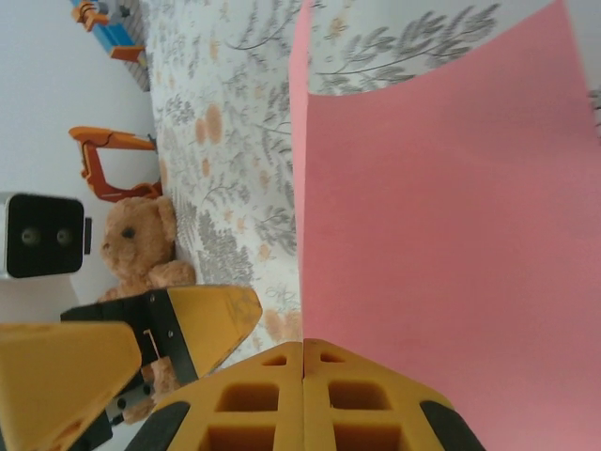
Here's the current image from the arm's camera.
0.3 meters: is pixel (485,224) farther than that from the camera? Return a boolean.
False
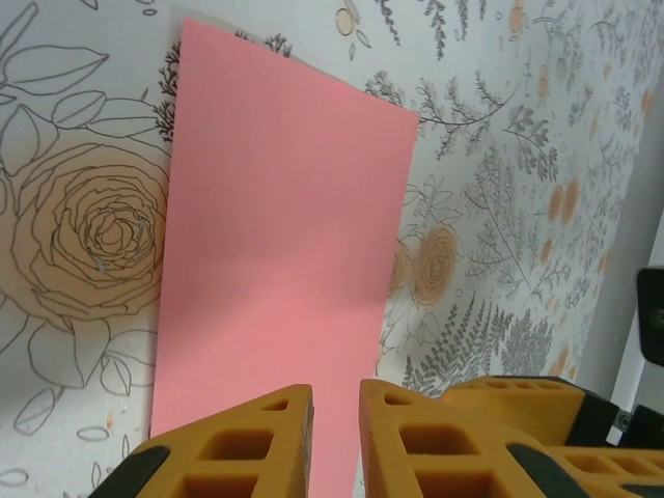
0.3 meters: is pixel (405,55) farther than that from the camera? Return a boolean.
False
